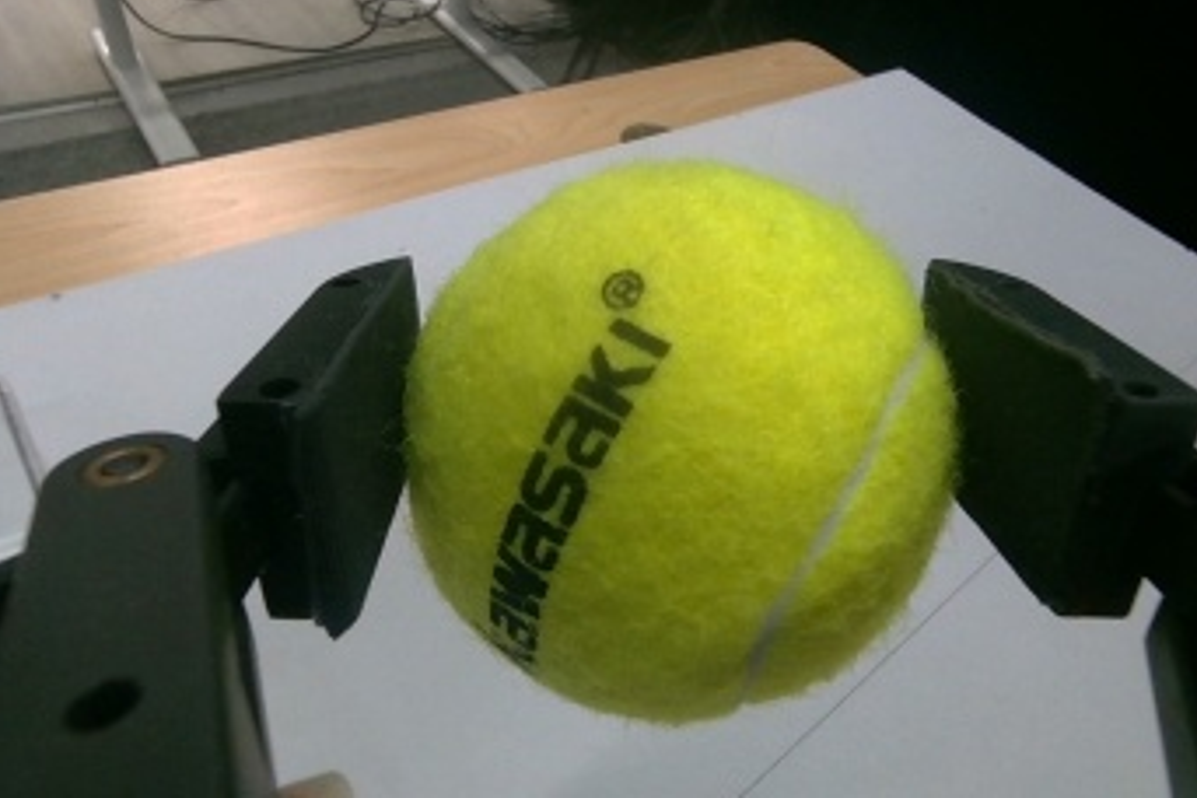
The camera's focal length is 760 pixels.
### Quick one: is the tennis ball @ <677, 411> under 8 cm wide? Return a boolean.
True

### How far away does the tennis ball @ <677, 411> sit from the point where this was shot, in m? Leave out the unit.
0.061

